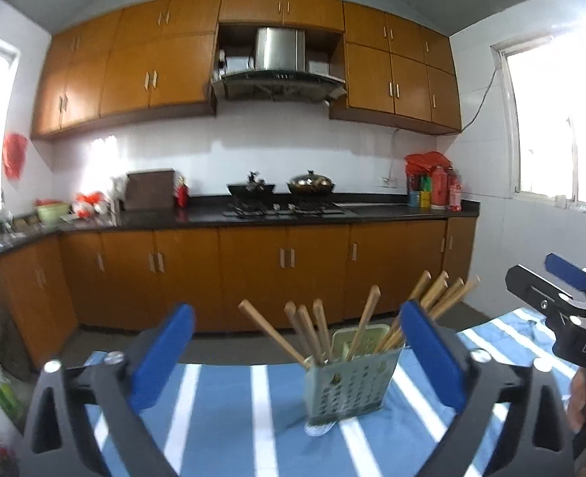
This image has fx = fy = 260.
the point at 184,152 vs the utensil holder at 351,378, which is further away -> The point at 184,152 is deeper.
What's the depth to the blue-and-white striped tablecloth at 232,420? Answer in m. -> The blue-and-white striped tablecloth at 232,420 sits about 0.32 meters away.
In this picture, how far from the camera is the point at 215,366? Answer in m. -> Roughly 0.45 meters from the viewpoint.
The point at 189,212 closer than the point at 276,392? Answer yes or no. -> No
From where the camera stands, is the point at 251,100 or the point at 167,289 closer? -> The point at 167,289 is nearer the lens.
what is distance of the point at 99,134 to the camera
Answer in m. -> About 1.55 meters from the camera.
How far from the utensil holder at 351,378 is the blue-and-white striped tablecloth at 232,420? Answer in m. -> It's about 0.20 meters.
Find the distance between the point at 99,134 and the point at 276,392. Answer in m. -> My estimate is 2.26 meters.
